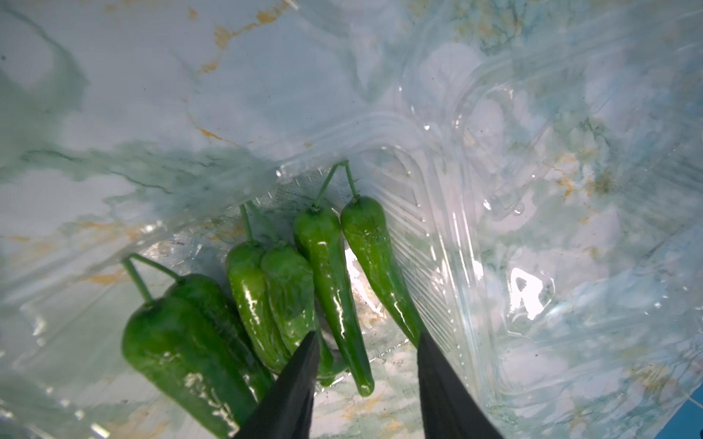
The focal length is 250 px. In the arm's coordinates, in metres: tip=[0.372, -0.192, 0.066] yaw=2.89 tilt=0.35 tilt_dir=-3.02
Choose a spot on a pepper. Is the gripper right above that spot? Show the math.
Pepper: at (364, 229)
Where the gripper would land: (341, 294)
Gap right in the picture ≈ 0.013 m
Gap up in the picture ≈ 0.030 m
Picture right, in the arm's axes = (cos(yaw), sin(yaw)) = (cos(2.89), sin(2.89)) = (-0.969, 0.249)
Picture up, in the arm's axes = (-sin(yaw), cos(yaw)) = (-0.249, -0.969)
Move = gap right · picture right + gap up · picture up = 0.013 · (-0.969, 0.249) + 0.030 · (-0.249, -0.969) = (-0.020, -0.026) m
New position = tip + move = (0.372, -0.192) + (-0.020, -0.026) = (0.352, -0.218) m
Distance to move = √((-0.020)² + (-0.026)²) = 0.033 m
Lined up (within 0.02 m)? 0.033 ≥ 0.02, so no
